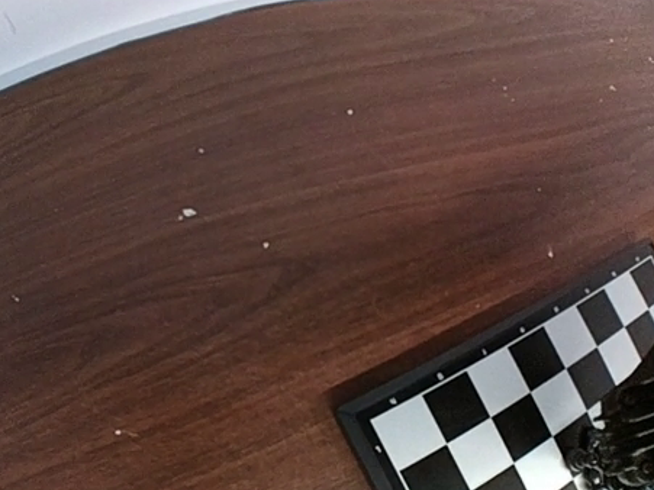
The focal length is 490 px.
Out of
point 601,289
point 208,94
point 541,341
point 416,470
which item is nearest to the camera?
point 416,470

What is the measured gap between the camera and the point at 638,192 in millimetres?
366

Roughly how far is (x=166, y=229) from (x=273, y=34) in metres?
0.190

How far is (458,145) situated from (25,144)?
0.324 m

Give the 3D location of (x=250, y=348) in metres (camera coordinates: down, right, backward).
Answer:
(0.060, -0.045, -0.277)

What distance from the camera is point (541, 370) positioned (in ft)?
0.901

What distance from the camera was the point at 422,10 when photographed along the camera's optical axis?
0.415 metres

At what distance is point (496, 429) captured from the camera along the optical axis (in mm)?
257

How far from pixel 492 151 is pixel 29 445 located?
0.376 m

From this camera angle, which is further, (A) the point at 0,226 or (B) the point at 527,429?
(A) the point at 0,226

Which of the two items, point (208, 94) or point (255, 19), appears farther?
point (255, 19)

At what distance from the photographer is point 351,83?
365 millimetres

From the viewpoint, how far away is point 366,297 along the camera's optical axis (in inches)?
11.71

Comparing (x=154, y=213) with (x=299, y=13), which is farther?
(x=299, y=13)

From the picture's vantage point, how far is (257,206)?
0.313 meters

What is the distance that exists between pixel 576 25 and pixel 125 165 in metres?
0.464

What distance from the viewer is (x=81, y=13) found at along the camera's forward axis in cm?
34.6

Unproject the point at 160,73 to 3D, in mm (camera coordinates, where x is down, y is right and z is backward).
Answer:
(-134, -129, -350)

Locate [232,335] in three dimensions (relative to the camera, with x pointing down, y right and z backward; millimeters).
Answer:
(52, -55, -278)

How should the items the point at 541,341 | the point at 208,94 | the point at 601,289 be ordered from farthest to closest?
the point at 208,94 → the point at 601,289 → the point at 541,341

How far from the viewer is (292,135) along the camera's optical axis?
338 mm

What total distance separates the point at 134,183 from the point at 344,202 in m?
0.142

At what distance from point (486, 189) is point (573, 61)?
208mm
